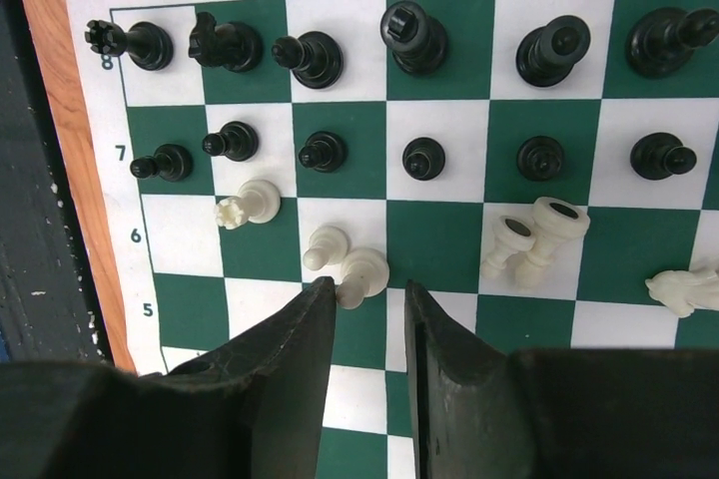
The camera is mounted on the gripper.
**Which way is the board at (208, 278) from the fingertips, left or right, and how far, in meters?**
0.074 meters to the left.

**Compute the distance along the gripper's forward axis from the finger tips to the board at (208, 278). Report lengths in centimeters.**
2.7 centimeters.

